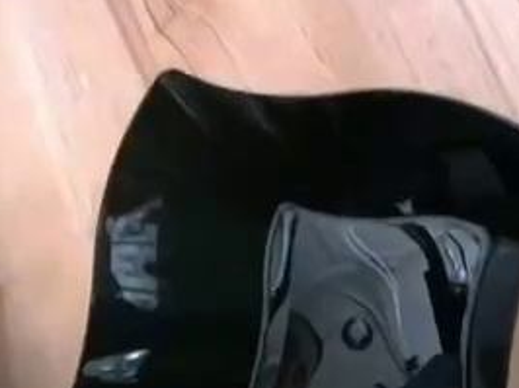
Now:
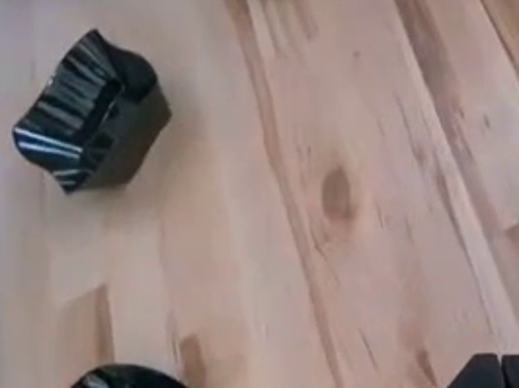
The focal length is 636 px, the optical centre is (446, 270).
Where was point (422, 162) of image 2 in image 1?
out of view
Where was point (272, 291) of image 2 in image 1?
[90, 128]
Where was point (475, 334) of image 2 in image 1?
hidden
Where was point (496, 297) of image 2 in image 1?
out of view
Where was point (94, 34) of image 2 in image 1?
out of view
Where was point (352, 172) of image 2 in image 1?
out of view
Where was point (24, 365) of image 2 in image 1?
out of view
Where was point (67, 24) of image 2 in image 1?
out of view
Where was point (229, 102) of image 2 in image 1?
out of view
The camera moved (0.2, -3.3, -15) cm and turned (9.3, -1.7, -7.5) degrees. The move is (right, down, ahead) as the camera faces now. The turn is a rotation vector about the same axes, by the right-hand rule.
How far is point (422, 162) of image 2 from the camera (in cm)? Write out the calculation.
Match in image 1: out of view, so can't triangulate
Depth by eye ~ 32.2 cm
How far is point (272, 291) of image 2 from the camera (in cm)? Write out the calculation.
Match in image 1: (90, 128)
Lens distortion: small
Corrected for the turn = (90, 128) rotated by (-9.3, 1.7, 7.5) degrees = (138, 193)
Shift in x = 138 - 272 = -134 px
Pixels from centre = 138 - 446 = -308 px
Depth = (focal length * move right - pixels from centre * move ahead) / shift = (636 * 0.2 - (-308) * (-15)) / (-134) = (127.2 - 4620) / (-134) = -4492.8 / (-134) = 33.5 cm
